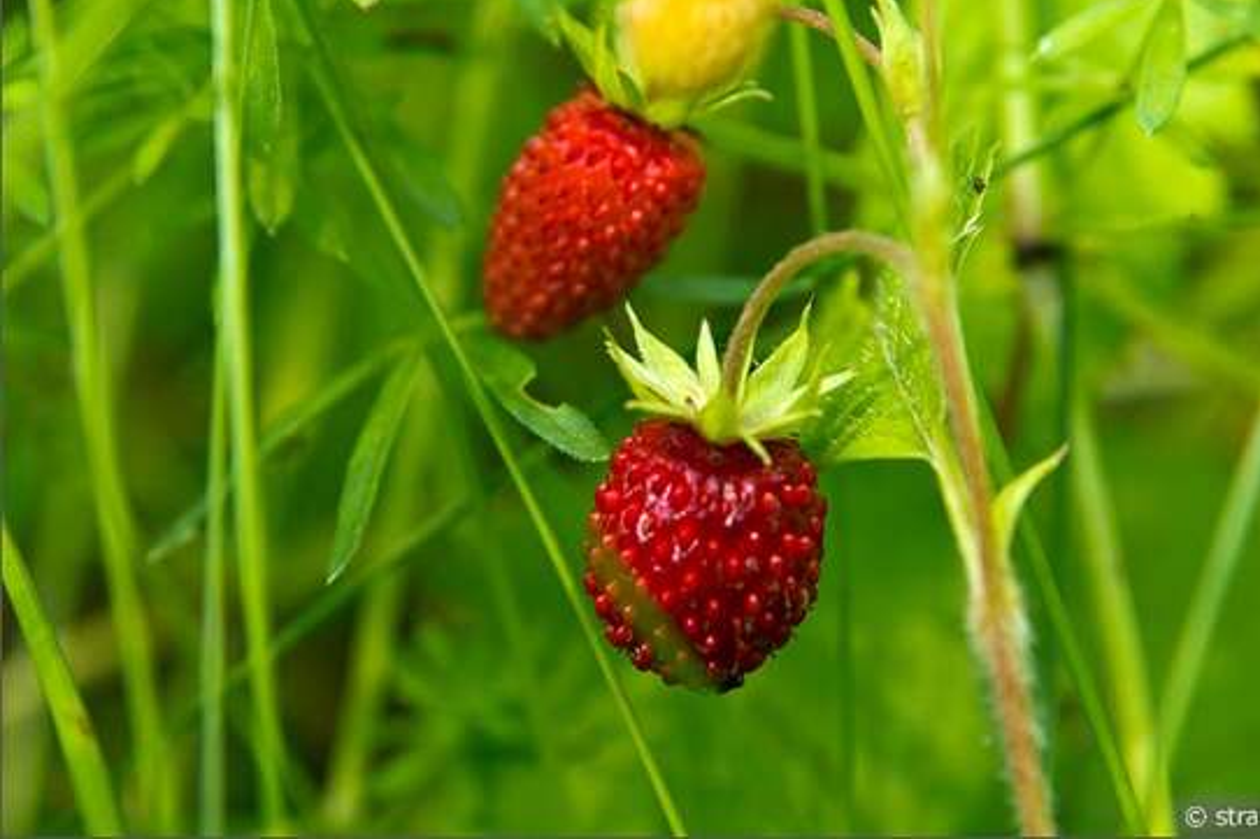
**Question:** What's the 3D distance the wild strawberry located at (707, 514) to the green leaf located at (263, 101) (inches)?
**Answer:** 1.7

**Question:** what depth is the green leaf located at (263, 101) at
(Unit: inches)
**Answer:** 9.7

**Question:** depth of the unripe yellow strawberry located at (698, 5)
(Unit: inches)
**Answer:** 8.1

**Question:** Distance of the wild strawberry located at (707, 514) from the lens (inches)?
**Answer:** 9.2

**Question:** Depth to the grass blade located at (94, 386), please. (Unit: inches)
**Answer:** 8.9

**Question:** the depth at the hairy stem located at (968, 477) (inches)?
**Answer:** 8.3

**Question:** Estimate the distance between the camera and the plant stem located at (245, 375). (Unit: inches)
**Answer:** 8.5

